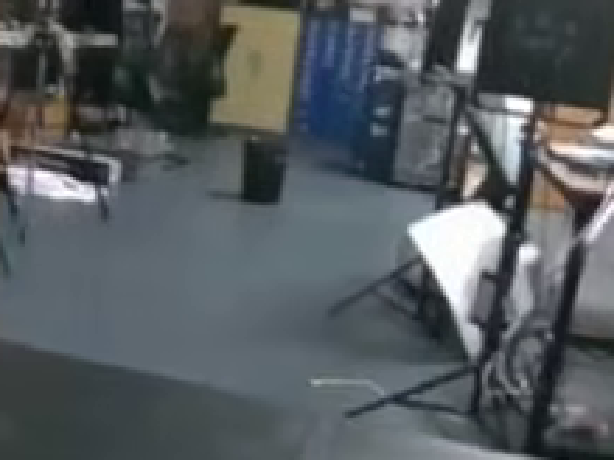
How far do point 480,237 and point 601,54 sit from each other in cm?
140.0

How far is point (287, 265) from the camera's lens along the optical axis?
4.070 metres

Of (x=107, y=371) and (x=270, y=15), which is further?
(x=270, y=15)

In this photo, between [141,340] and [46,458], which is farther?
[141,340]

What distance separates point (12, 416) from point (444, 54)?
2.654m

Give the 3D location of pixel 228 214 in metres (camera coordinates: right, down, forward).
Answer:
(-0.425, -0.075, 4.911)

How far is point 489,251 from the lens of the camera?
11.122 feet

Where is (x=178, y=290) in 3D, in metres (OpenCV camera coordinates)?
(-0.504, 0.236, 3.544)

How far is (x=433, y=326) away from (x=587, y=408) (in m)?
0.770

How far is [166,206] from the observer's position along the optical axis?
15.971 ft

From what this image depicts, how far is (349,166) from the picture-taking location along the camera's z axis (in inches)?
268.26

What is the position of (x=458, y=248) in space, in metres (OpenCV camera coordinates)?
(0.517, 0.070, 3.288)

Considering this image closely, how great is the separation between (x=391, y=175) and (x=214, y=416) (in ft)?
19.729

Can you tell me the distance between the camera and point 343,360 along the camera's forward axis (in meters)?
3.026

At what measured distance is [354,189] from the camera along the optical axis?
610.7cm

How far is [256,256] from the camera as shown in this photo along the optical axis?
416.3 cm

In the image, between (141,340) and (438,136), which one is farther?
(438,136)

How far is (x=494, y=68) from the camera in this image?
2.216m

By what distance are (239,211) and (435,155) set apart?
187.9cm

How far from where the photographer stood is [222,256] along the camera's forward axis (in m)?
4.091

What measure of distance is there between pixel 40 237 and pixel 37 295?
0.799 m

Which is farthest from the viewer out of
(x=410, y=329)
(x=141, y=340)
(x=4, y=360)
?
(x=410, y=329)

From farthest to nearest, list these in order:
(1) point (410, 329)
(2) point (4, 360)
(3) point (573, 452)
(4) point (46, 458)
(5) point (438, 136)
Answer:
1. (5) point (438, 136)
2. (1) point (410, 329)
3. (3) point (573, 452)
4. (2) point (4, 360)
5. (4) point (46, 458)
